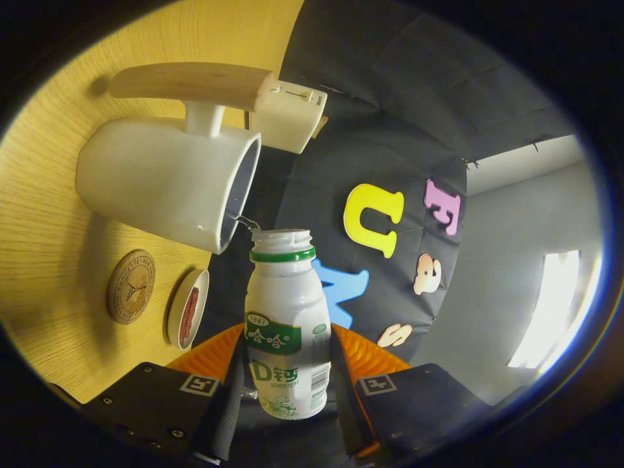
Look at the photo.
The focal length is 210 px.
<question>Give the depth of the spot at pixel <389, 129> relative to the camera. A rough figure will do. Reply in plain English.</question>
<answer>I'd say 905 mm.</answer>
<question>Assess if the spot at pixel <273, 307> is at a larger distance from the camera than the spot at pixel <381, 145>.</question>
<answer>no</answer>
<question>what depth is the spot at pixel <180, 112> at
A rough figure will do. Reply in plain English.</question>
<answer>The spot at pixel <180, 112> sits about 126 mm away.</answer>
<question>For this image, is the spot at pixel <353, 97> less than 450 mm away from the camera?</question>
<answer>no</answer>
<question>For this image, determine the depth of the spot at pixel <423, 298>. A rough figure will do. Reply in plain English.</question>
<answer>Somewhere near 900 mm.</answer>
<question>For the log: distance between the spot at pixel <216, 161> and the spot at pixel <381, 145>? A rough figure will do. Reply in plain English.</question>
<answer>Estimated: 993 mm.</answer>
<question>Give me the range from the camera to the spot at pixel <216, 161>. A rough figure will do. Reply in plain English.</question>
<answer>About 63 mm.</answer>
